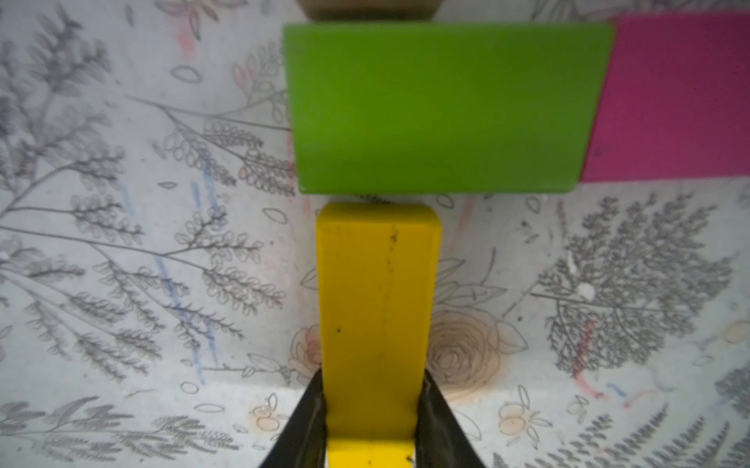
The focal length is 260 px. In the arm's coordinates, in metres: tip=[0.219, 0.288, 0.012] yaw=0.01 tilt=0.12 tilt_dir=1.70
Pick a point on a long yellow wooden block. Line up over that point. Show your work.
Long yellow wooden block: pixel (377, 307)
Where the gripper would land: (373, 383)
Gap right in the picture ~ 0.001 m
Gap up in the picture ~ 0.040 m
Picture right, in the arm's axes = (cos(yaw), sin(yaw)) = (cos(0.01), sin(0.01)) = (1.000, 0.010)
Picture up, in the arm's axes = (-sin(yaw), cos(yaw)) = (-0.010, 1.000)
Move = gap right * picture right + gap up * picture up = 0.001 * (1.000, 0.010) + 0.040 * (-0.010, 1.000) = (0.001, 0.040) m
Target = tip + move = (0.219, 0.288) + (0.001, 0.040) = (0.220, 0.328) m
Distance to move = sqrt(0.001**2 + 0.040**2) = 0.040 m
Lined up before the move (within 0.02 m)? 0.040 >= 0.02, so no
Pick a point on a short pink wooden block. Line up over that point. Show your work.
Short pink wooden block: pixel (669, 96)
Where the gripper would land: (373, 383)
Gap right in the picture ~ 0.058 m
Gap up in the picture ~ 0.086 m
Picture right, in the arm's axes = (cos(yaw), sin(yaw)) = (cos(0.01), sin(0.01)) = (1.000, 0.010)
Picture up, in the arm's axes = (-sin(yaw), cos(yaw)) = (-0.010, 1.000)
Move = gap right * picture right + gap up * picture up = 0.058 * (1.000, 0.010) + 0.086 * (-0.010, 1.000) = (0.057, 0.087) m
Target = tip + move = (0.219, 0.288) + (0.057, 0.087) = (0.276, 0.375) m
Distance to move = sqrt(0.057**2 + 0.087**2) = 0.104 m
Lined up before the move (within 0.02 m)? 0.104 >= 0.02, so no
